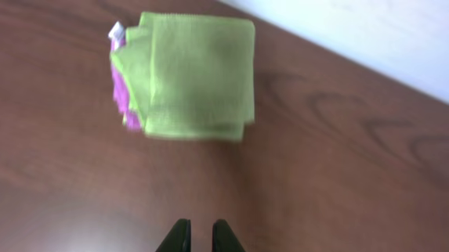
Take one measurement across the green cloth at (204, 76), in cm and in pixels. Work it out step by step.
Actual span ≈ 16.0 cm
Edge pixels: (121, 73), (252, 79)
Apparent span = √((252 − 121)² + (79 − 73)²) = 131 px
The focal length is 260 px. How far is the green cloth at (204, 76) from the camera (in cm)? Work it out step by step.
Distance from the camera = focal length × actual span ÷ apparent span = 260 × 16.0 ÷ 131 = 31.8 cm
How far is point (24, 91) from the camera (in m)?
0.330
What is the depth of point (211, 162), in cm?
36.4
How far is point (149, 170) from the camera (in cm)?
34.5
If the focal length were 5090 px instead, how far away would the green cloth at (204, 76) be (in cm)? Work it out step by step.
Distance from the camera = focal length × actual span ÷ apparent span = 5090 × 16.0 ÷ 131 = 621.7 cm
